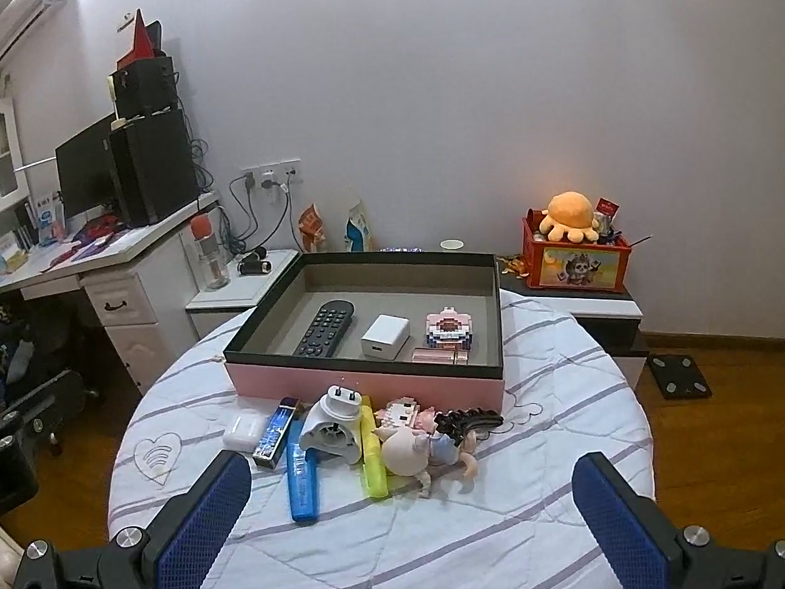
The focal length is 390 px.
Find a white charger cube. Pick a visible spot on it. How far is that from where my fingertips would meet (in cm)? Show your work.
Where the fingertips would meet: pixel (412, 452), depth: about 12.9 cm
White charger cube: pixel (385, 338), depth: about 41.6 cm
Ahead = object depth - fingertip depth = 41.6 - 12.9 = 28.7 cm
Right of the fingertips: about -2.6 cm
Down from the fingertips: about -4.5 cm
Distance = sqrt(ahead^2 + right^2 + down^2) = sqrt(28.7^2 + (-2.6)^2 + (-4.5)^2) = 29.2 cm
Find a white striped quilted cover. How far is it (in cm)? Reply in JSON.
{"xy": [416, 573], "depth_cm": 23.6}
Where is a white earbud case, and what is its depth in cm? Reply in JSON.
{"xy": [243, 431], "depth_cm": 33.3}
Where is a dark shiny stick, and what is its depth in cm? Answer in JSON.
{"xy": [275, 432], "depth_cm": 33.5}
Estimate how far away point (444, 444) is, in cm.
29.3
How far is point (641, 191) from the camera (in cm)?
109.9
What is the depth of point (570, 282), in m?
1.108
